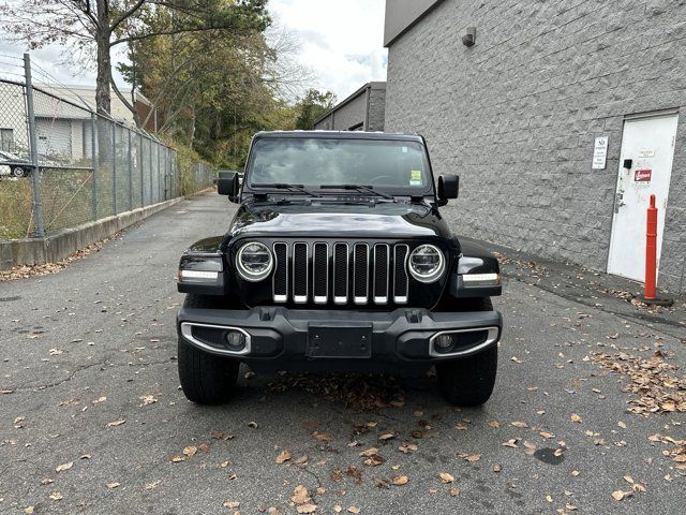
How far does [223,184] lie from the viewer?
469 centimetres

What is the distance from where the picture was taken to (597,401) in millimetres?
3893

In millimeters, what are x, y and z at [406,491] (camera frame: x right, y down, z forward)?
(321, 1178, 2732)

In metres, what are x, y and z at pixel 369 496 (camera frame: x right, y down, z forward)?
(0.13, 1.18, 2.69)

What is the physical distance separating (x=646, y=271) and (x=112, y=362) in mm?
6279

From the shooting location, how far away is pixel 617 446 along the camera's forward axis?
3.24 metres

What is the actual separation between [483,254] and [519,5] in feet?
32.3

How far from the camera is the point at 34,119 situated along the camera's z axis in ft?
26.0

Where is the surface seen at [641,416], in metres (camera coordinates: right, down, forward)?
(2.01, 1.07, 3.66)

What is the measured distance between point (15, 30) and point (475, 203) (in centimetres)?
1777

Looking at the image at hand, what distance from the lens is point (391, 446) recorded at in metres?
3.17

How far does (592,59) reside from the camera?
9008 millimetres

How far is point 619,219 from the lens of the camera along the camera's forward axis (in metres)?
8.45

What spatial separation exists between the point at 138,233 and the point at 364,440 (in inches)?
430

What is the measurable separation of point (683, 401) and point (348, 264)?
2711mm

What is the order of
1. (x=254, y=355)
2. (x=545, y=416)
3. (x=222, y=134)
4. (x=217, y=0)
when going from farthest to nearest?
(x=222, y=134) > (x=217, y=0) > (x=545, y=416) > (x=254, y=355)

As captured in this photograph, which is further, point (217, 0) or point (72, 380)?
point (217, 0)

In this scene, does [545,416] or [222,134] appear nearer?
[545,416]

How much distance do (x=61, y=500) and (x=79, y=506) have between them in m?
0.12

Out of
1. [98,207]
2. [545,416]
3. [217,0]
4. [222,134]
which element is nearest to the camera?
[545,416]

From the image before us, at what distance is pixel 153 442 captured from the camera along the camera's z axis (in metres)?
3.18

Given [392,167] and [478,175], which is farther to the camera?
[478,175]

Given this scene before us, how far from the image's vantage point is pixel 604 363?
4.71 meters
